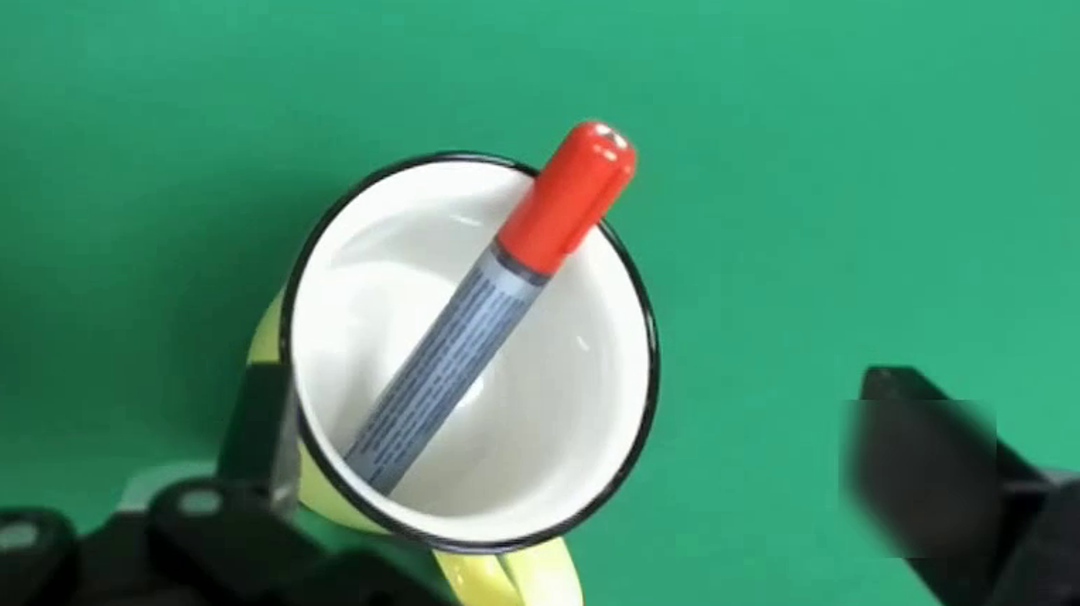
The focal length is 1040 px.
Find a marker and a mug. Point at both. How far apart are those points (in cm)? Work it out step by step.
Marker: at (585, 173), depth ≈ 23.9 cm
Mug: at (529, 455), depth ≈ 26.3 cm
Difference in the image plane ≈ 7.0 cm
Depth difference = 26.3 − 23.9 = 2.4 cm
Straight-line distance = √(difference in the image plane² + depth difference²) = √(7.0² + 2.4²) = 7.4 cm
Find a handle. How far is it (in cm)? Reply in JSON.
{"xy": [516, 589], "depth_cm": 24.9}
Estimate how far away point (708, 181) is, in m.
0.38
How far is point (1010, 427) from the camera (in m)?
0.39
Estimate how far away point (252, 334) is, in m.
0.31
